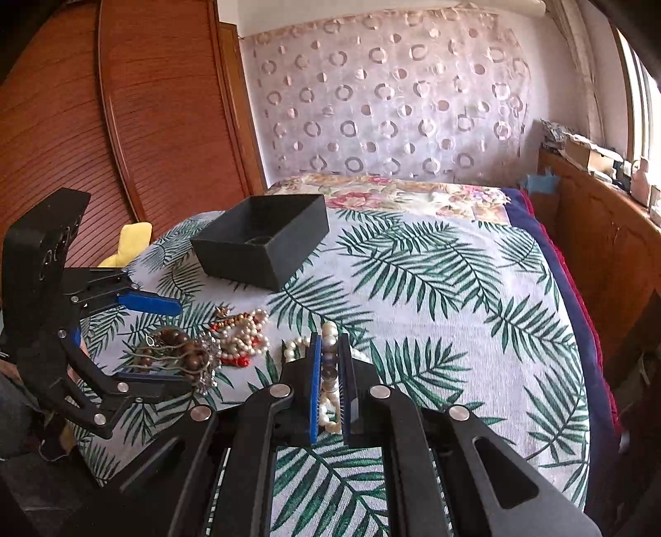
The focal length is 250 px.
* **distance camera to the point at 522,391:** 13cm
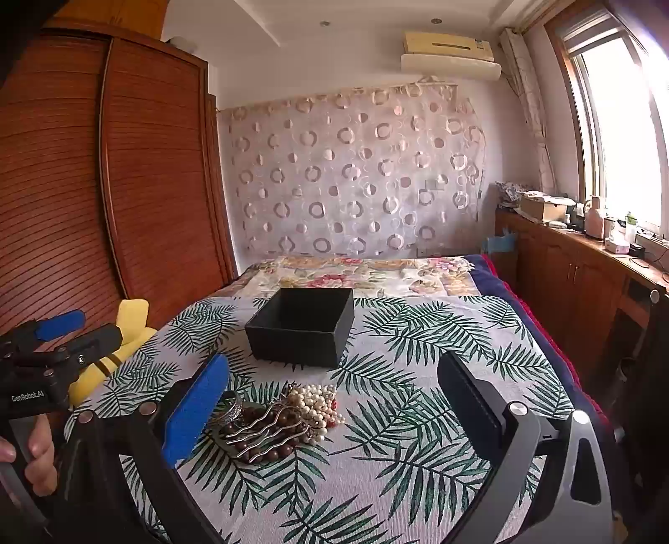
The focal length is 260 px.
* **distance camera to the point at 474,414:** 7cm
